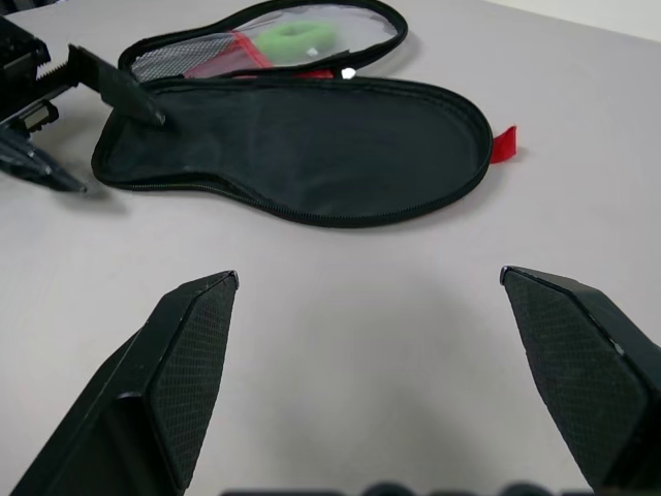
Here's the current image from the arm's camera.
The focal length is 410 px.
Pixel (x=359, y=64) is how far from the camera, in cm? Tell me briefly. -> Roughly 37.4 centimetres.
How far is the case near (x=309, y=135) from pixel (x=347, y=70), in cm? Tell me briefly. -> ~10.7 centimetres
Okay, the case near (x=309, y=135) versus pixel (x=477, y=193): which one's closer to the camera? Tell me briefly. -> I'd say pixel (x=477, y=193).
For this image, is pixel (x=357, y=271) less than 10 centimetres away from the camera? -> no
